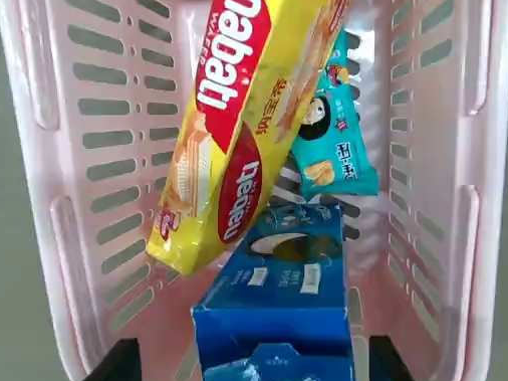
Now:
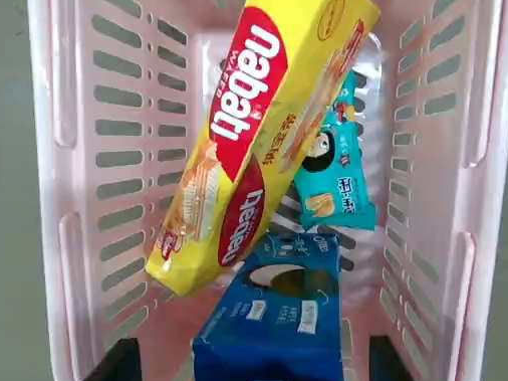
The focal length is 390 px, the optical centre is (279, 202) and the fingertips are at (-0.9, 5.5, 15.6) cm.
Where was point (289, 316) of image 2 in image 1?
[291, 279]
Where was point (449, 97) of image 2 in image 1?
[444, 43]
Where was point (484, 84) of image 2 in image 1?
[480, 23]
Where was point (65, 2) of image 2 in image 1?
out of view
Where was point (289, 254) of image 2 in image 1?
[291, 224]
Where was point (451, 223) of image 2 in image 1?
[453, 178]
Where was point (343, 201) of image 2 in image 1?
[343, 167]
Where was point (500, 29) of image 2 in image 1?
out of view
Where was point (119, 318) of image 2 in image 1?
[124, 300]
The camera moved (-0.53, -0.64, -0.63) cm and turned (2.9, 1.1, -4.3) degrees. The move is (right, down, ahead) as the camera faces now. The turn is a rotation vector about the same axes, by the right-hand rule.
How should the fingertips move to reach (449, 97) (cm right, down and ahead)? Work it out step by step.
Same point in image 1: (444, 43)
Lens distortion: small
Corrected for the turn = (444, 43) rotated by (-2.9, -1.1, 4.3) degrees = (443, 79)
Parallax in y = 79 - 97 = -18 px
Pixels from centre = 79 - 202 = -123 px
Depth = (focal length · move down - pixels from centre · move ahead) / parallax = (390 · (-0.64) - (-123) · (-0.63)) / (-18) = (-249.6 - 77.49) / (-18) = -327.09 / (-18) = 18.2 cm
Right of the camera = (x - centre x) · depth / focal length = (449 - 279) · 18.2 / 390 = 7.9 cm
Down from the camera = (y - centre y) · depth / focal length = (97 - 202) · 18.2 / 390 = -4.9 cm
From the fingertips = (right, down, depth) - fingertips = (7.9, -4.9, 18.2) - (-0.9, 5.5, 15.6) = (8.8, -10.4, 2.6) cm
If I closed now, would that point be between the fingertips? no
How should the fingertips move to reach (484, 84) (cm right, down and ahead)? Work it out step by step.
Same point in image 1: (480, 23)
Lens distortion: small
Corrected for the turn = (480, 23) rotated by (-2.9, -1.1, 4.3) degrees = (478, 63)
Parallax in y = 63 - 84 = -21 px
Pixels from centre = 63 - 202 = -139 px
Depth = (focal length · move down - pixels from centre · move ahead) / parallax = (390 · (-0.64) - (-139) · (-0.63)) / (-21) = (-249.6 - 87.57) / (-21) = -337.17 / (-21) = 16.1 cm
Right of the camera = (x - centre x) · depth / focal length = (484 - 279) · 16.1 / 390 = 8.5 cm
Down from the camera = (y - centre y) · depth / focal length = (84 - 202) · 16.1 / 390 = -4.9 cm
From the fingertips = (right, down, depth) - fingertips = (8.5, -4.9, 16.1) - (-0.9, 5.5, 15.6) = (9.4, -10.4, 0.5) cm
If I closed now, would that point be between the fingertips? no
